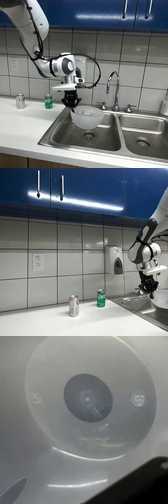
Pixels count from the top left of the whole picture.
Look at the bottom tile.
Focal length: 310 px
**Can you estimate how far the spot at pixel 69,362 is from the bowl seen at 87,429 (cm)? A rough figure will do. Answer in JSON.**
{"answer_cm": 5}

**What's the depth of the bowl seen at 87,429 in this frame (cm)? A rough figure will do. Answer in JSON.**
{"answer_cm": 24}

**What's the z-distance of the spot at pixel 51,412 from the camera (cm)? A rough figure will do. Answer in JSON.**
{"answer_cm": 25}

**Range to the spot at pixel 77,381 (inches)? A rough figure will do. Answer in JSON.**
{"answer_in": 9}

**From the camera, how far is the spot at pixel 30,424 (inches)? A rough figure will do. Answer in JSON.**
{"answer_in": 10}

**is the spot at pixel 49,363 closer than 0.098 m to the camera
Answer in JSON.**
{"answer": false}

